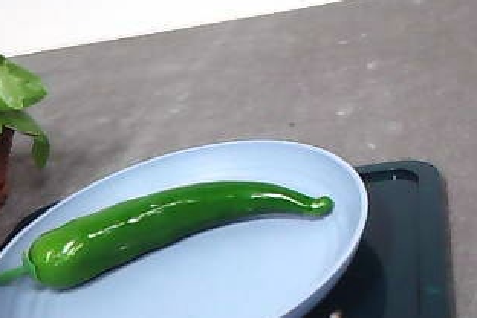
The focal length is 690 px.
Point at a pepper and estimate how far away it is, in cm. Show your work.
Location: (101, 240)
Edges: (4, 270), (289, 189)
Apparent span = sqrt((289 - 4)^2 + (270 - 189)^2) = 296 px
Actual span ≈ 15.4 cm
Depth = focal length * actual span / apparent span = 690 * 15.4 / 296 = 35.9 cm
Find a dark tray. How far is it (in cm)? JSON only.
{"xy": [393, 297], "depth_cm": 31.7}
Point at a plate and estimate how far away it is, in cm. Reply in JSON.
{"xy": [210, 297], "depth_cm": 34.0}
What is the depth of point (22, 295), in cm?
35.5
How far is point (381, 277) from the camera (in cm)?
33.1
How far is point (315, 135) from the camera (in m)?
0.478
